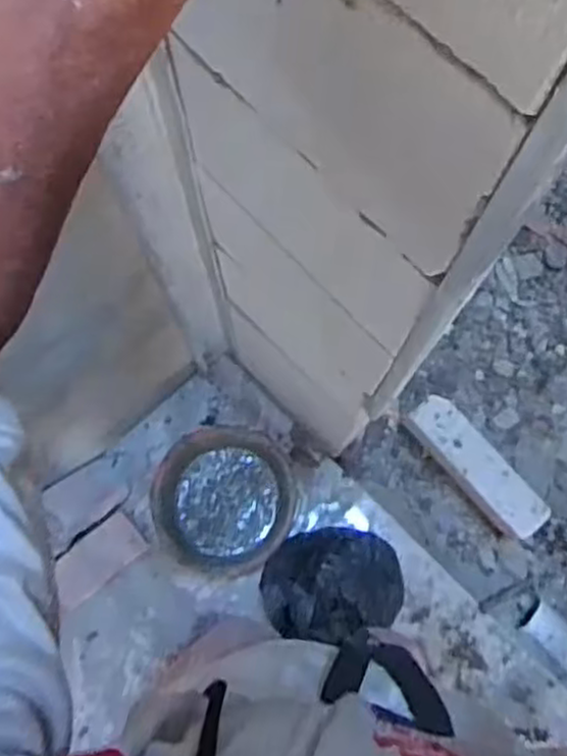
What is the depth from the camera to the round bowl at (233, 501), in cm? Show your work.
Edges: (223, 426), (223, 578)
Actual size across the view ~ 26.6 cm
Apparent size = 578 - 426 = 152 px
Focal length ~ 770 px
Distance = focal length * actual size / apparent size = 770 * 26.6 / 152 = 134.8 cm
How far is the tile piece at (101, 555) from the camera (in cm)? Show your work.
Edges: (58, 596), (138, 530)
Actual size across the view ~ 18.4 cm
Apparent size = sqrt((138 - 58)**2 + (596 - 530)**2) = 104 px
Distance = focal length * actual size / apparent size = 770 * 18.4 / 104 = 136.2 cm
